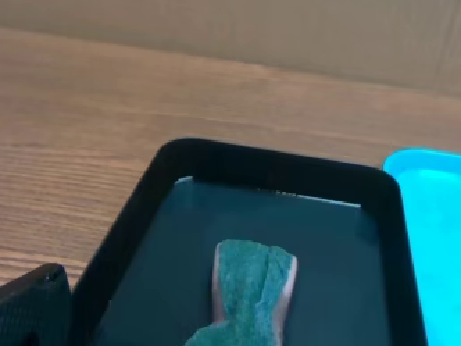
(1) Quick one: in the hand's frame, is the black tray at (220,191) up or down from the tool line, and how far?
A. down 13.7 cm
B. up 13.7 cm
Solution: A
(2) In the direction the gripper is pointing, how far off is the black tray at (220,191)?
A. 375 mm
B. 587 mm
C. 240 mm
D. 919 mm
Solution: C
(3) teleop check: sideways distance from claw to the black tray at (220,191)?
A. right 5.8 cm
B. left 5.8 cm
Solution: B
